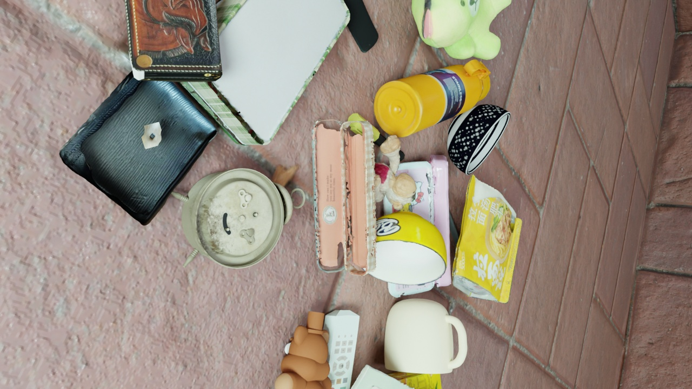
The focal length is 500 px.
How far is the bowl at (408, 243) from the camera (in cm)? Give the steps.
Opposite edges: (375, 249), (446, 249)
Actual size across the view ≈ 9.4 cm
Apparent size = 446 - 375 = 71 px
Depth = focal length × actual size / apparent size = 500 × 9.4 / 71 = 66.2 cm
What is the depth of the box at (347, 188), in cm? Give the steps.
Opposite edges: (345, 122), (350, 272)
Actual size across the view ≈ 17.8 cm
Apparent size = √((350 - 345)² + (272 - 122)²) = 150 px
Depth = focal length × actual size / apparent size = 500 × 17.8 / 150 = 59.3 cm
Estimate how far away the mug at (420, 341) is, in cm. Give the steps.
Opposite edges: (384, 336), (466, 336)
Actual size across the view ≈ 11.8 cm
Apparent size = 466 - 384 = 82 px
Depth = focal length × actual size / apparent size = 500 × 11.8 / 82 = 72.0 cm
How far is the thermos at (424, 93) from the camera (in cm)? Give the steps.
Opposite edges: (374, 115), (490, 84)
Actual size across the view ≈ 17.6 cm
Apparent size = √((490 - 374)² + (115 - 84)²) = 120 px
Depth = focal length × actual size / apparent size = 500 × 17.6 / 120 = 73.3 cm
